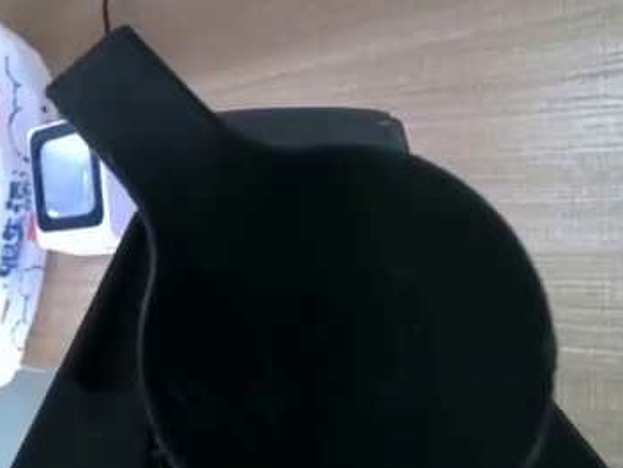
camera to point 579,195 distance pls
(in metres) Round it. Reply in plain English.
Answer:
I'd estimate 0.34 metres.
Estimate the camera's range to point 23,138. (in metres) Round it. Reply in plain English.
Answer:
It's 0.49 metres away.
Give me the depth of point 29,119. (in metres) Round it. Reply in plain English.
Answer:
0.50 metres or so.
